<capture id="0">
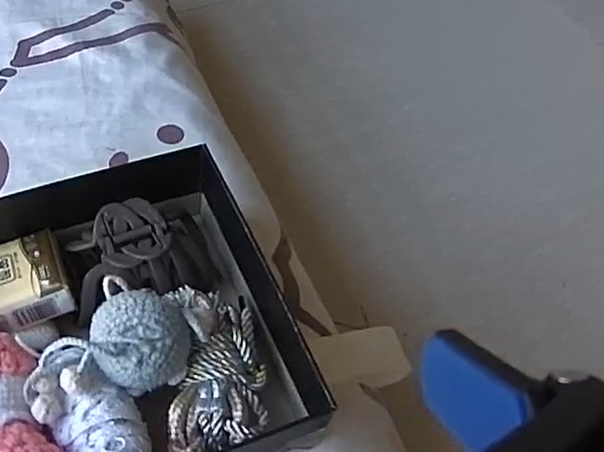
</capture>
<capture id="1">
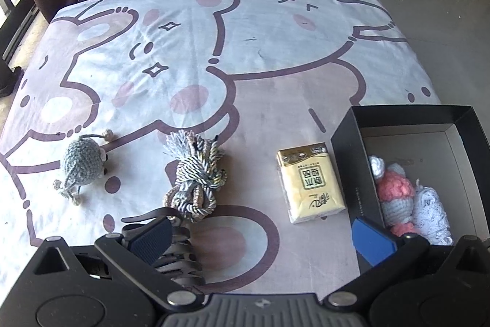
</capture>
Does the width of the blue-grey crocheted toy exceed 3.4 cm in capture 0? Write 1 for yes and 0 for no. 1
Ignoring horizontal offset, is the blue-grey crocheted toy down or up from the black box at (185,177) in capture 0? Down
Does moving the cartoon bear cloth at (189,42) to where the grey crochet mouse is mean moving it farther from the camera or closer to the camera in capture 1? Closer
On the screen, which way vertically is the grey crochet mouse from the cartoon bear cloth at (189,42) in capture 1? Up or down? Down
